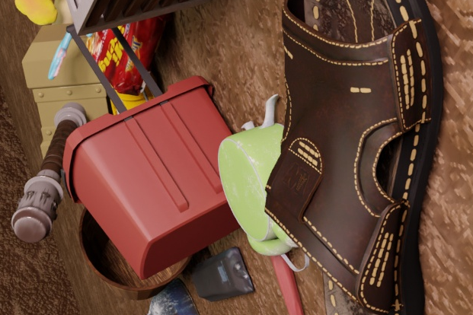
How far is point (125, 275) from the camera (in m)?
0.788
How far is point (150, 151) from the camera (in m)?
0.557
